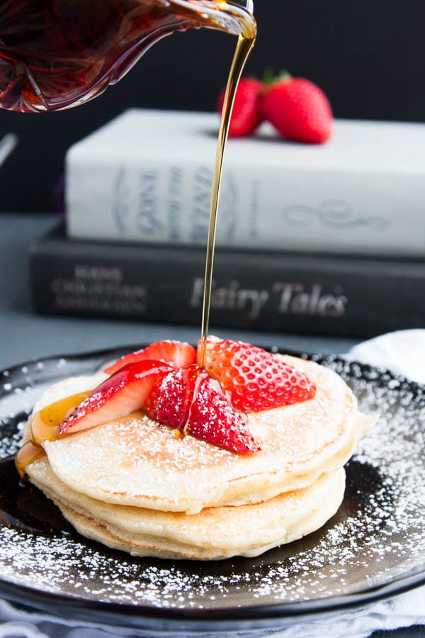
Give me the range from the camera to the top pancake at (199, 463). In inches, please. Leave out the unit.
16.5
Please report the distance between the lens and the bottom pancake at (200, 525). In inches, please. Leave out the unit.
16.1
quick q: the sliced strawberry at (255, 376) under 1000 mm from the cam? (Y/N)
Y
